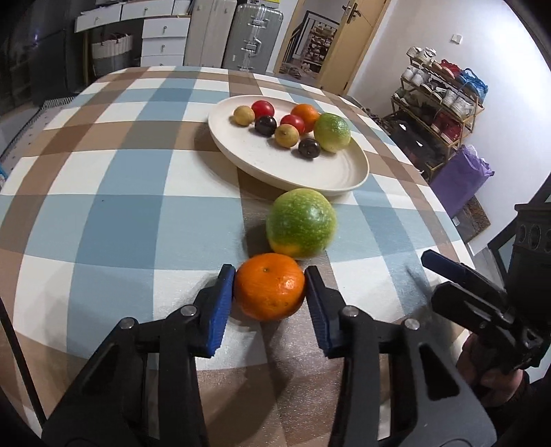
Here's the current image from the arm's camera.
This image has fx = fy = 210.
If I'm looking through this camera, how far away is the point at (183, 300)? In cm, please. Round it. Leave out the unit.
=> 13
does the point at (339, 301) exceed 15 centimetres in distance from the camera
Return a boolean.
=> false
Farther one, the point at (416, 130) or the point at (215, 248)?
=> point at (416, 130)
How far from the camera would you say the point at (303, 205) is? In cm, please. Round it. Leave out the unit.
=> 15
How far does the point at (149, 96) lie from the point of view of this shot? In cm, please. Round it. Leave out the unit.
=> 30
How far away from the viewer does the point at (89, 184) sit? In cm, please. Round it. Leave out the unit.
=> 16
